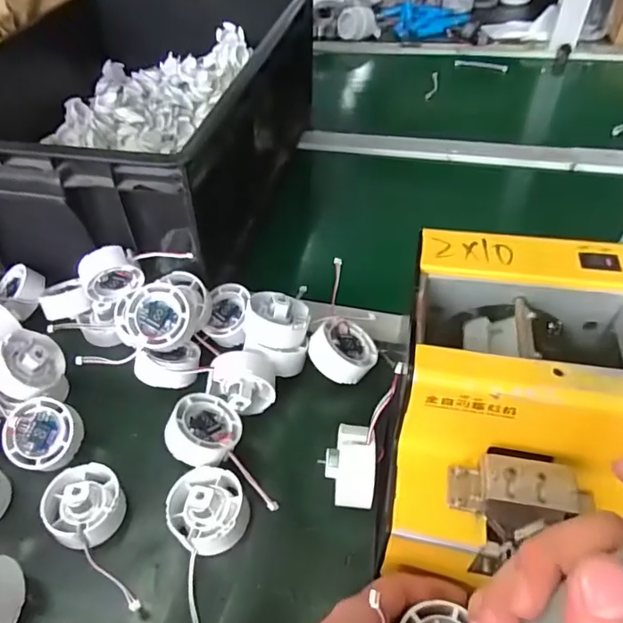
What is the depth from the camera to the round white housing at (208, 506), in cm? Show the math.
Opposite edges: (207, 466), (207, 557)
Actual span parallel to the image plane ≈ 6.3 cm
Apparent span = 557 − 466 = 91 px
Focal length ≈ 520 px
Distance = focal length × actual span ÷ apparent span = 520 × 6.3 ÷ 91 = 36.0 cm
